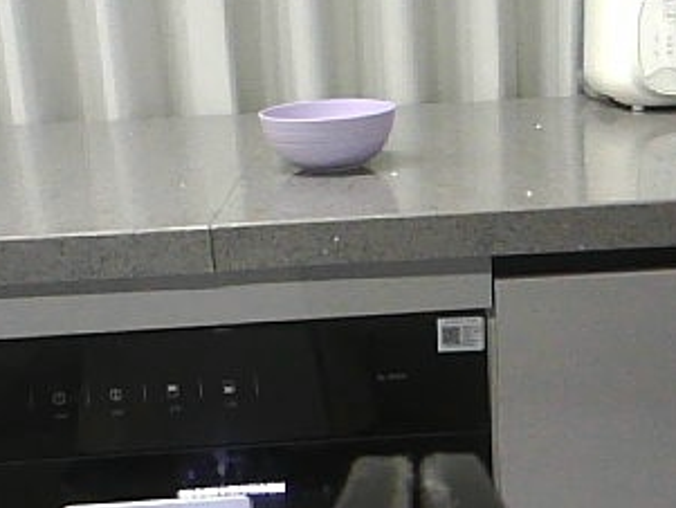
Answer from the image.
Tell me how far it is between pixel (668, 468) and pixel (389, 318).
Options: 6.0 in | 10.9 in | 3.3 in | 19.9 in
10.9 in

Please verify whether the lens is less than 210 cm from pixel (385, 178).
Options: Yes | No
Yes

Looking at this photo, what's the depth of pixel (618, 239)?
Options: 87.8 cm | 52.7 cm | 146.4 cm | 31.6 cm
87.8 cm

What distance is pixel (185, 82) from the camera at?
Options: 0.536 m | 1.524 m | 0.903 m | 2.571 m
1.524 m

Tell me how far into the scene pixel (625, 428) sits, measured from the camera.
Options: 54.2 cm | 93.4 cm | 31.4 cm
93.4 cm

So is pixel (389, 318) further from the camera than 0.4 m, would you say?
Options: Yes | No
Yes

